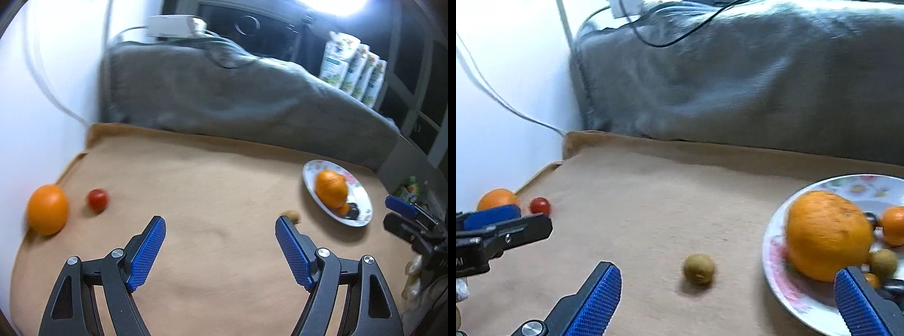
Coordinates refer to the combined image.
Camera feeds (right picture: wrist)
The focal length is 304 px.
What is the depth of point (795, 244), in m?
0.211
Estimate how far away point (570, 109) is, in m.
0.505
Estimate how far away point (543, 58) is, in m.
0.426
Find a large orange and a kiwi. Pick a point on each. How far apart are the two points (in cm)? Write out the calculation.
Large orange: pixel (827, 242), depth ≈ 19.6 cm
Kiwi: pixel (699, 269), depth ≈ 24.2 cm
Offset across the image ≈ 9.5 cm
Depth offset = 24.2 − 19.6 = 4.6 cm
Total distance = √(offset across the image² + depth offset²) = √(9.5² + 4.6²) = 10.6 cm
